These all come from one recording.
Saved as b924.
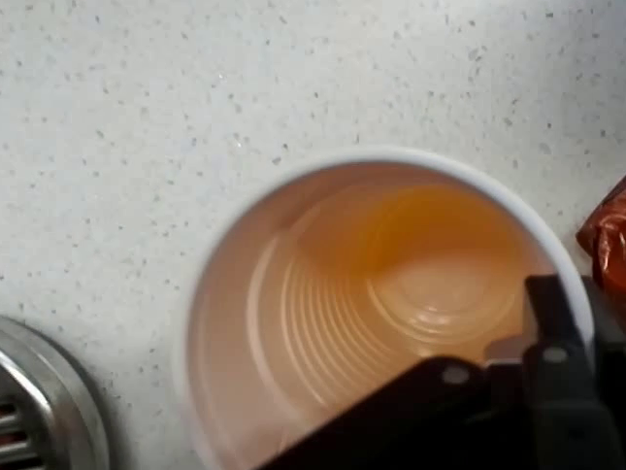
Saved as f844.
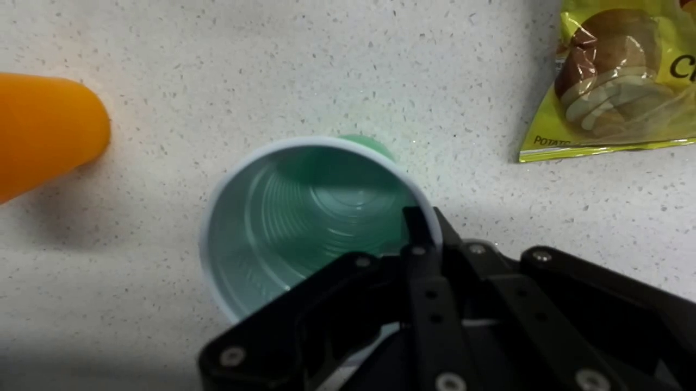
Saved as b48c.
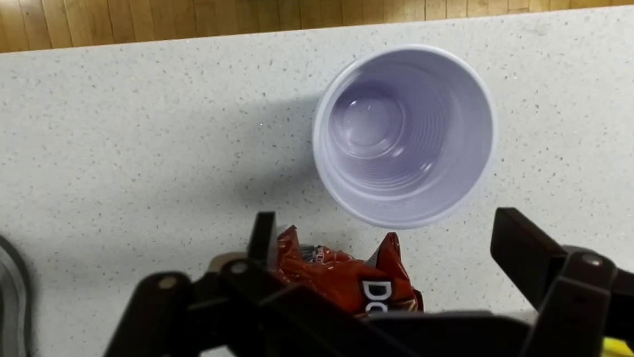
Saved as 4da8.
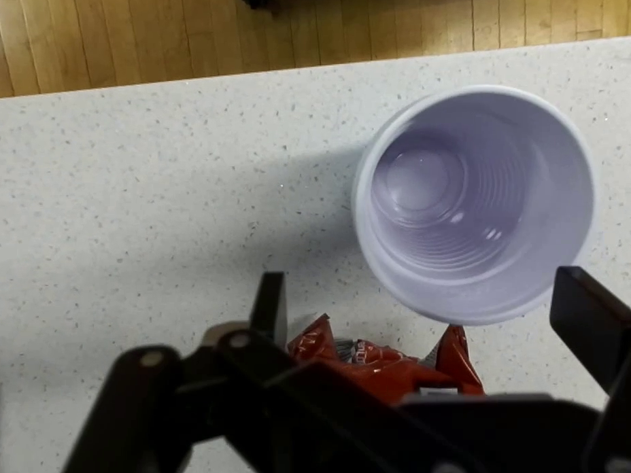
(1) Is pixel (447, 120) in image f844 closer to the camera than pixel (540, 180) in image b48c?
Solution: yes
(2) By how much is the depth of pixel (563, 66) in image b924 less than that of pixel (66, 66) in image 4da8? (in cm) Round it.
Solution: 87 cm
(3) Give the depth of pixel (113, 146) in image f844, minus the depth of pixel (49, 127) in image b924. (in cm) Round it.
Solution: -5 cm
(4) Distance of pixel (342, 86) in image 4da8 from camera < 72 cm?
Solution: yes
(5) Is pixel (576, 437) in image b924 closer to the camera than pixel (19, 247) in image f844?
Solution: yes
